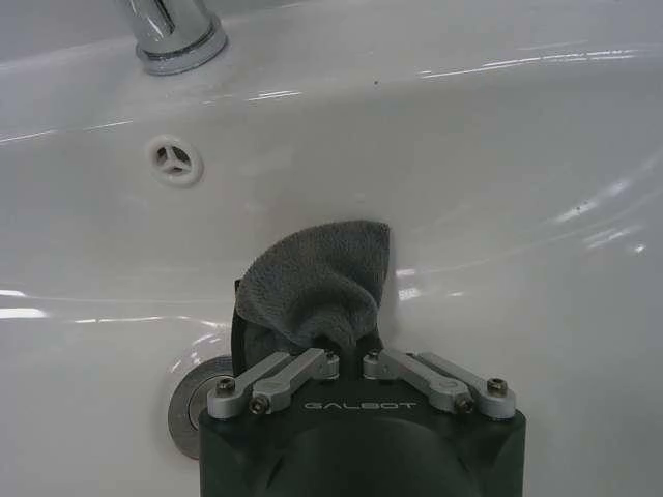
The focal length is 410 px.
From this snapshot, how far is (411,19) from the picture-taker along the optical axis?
20.6cm

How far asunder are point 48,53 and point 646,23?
0.330 m

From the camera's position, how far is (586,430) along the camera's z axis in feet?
0.683

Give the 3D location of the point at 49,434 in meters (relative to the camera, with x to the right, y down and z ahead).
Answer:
(-0.190, 0.126, 0.275)

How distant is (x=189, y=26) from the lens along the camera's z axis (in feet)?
0.694

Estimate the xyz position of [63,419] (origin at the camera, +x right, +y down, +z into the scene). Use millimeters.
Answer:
(-182, 117, 278)

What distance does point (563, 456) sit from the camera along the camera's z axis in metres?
0.208

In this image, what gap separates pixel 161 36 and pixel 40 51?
0.357 ft

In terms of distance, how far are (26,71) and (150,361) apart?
0.681ft

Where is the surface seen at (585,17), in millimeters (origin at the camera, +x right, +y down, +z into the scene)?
(114, -103, 178)

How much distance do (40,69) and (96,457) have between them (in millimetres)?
255

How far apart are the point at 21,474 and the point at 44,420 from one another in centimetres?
3.3

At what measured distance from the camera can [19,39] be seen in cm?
25.3

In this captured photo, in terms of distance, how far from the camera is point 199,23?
0.697ft

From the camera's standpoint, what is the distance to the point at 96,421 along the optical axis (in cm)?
27.2

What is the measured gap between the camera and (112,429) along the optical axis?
26.8 centimetres

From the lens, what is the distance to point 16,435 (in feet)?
0.916
